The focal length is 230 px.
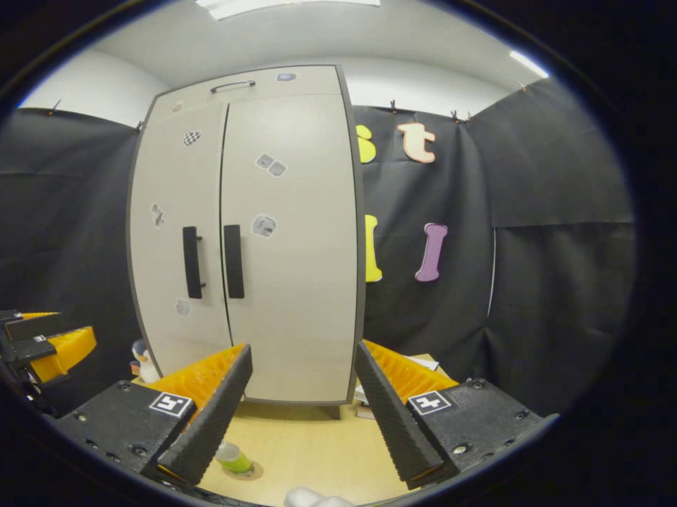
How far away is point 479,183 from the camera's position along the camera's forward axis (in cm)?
95.0

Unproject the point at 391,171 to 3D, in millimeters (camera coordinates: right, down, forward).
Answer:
(250, -415, 942)

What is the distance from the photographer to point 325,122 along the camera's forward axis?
373 millimetres

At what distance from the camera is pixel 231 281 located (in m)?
0.383

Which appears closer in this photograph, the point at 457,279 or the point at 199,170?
the point at 199,170

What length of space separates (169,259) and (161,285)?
0.077 meters

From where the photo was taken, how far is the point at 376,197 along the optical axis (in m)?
0.953

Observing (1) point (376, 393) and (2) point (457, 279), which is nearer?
(1) point (376, 393)

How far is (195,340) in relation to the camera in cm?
40.1

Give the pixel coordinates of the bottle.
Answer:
[233,458]

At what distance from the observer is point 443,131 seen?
36.27 inches

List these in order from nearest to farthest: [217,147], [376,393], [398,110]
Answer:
[376,393]
[217,147]
[398,110]

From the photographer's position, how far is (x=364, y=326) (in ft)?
3.307

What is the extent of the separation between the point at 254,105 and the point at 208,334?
22.60 inches

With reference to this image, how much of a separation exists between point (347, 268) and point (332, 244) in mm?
56

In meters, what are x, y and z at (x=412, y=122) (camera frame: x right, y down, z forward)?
(0.410, -0.744, 0.917)

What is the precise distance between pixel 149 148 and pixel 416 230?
1.025m

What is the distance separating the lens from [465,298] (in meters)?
1.016
